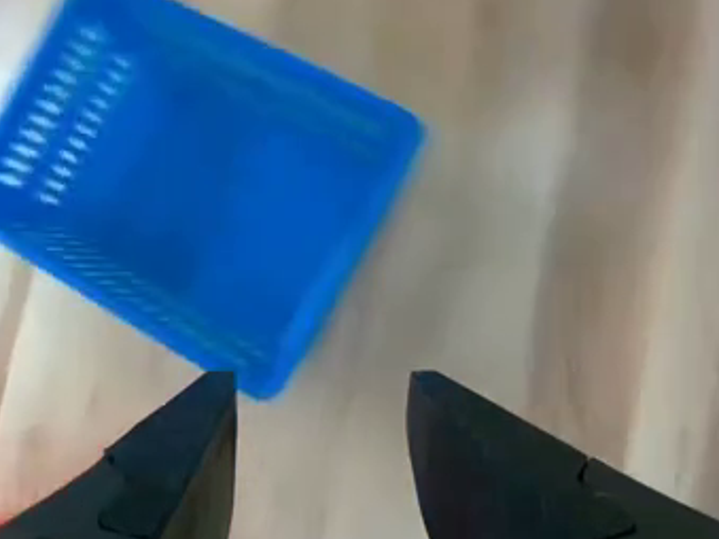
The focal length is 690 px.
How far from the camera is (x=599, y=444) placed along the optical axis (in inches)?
11.01

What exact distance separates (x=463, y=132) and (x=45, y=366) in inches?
8.44

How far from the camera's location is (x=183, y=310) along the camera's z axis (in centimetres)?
29.3

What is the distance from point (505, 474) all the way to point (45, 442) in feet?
0.917

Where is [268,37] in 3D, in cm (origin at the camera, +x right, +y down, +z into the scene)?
(-4.3, -10.7, 31.5)

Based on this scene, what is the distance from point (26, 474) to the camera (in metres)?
0.296

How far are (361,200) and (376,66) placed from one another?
0.061 metres

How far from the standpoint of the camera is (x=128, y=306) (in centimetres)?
24.4

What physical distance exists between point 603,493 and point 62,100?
27.3 cm

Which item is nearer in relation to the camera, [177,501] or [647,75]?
[177,501]

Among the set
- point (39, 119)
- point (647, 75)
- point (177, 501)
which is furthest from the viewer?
point (647, 75)

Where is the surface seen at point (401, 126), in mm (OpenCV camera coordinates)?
(14, -50, 245)

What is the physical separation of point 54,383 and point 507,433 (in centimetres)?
27.0

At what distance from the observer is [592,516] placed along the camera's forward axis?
6.5cm

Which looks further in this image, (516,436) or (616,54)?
(616,54)

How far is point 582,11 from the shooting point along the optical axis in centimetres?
30.4

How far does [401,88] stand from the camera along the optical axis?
30.6cm

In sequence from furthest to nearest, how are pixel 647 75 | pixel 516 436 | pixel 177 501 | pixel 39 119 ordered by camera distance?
pixel 647 75, pixel 39 119, pixel 516 436, pixel 177 501

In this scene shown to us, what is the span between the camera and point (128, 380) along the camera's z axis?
29.8 cm

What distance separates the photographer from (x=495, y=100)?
0.990 feet

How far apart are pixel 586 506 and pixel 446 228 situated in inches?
9.16

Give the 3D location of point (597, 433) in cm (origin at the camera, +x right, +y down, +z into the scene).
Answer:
(9.2, 6.5, 28.0)
